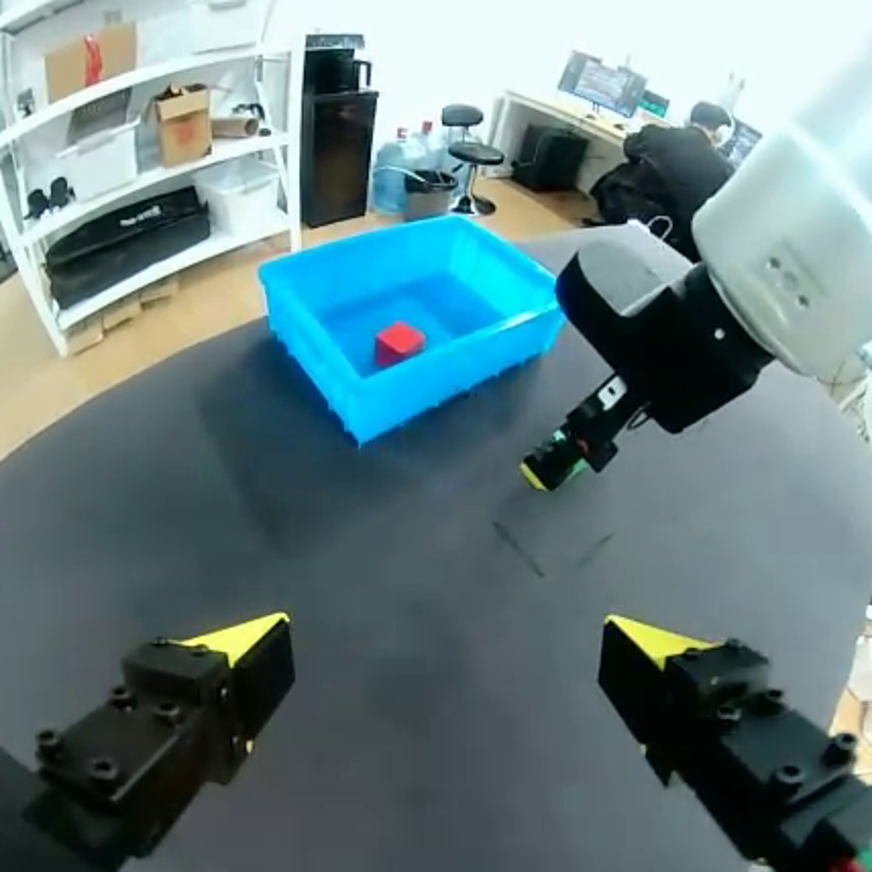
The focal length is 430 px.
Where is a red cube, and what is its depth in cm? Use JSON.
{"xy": [400, 339], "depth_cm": 33.1}
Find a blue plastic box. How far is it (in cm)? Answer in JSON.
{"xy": [437, 274], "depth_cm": 43.9}
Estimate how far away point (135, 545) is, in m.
0.240
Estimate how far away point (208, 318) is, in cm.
132.0
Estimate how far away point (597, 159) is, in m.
2.225
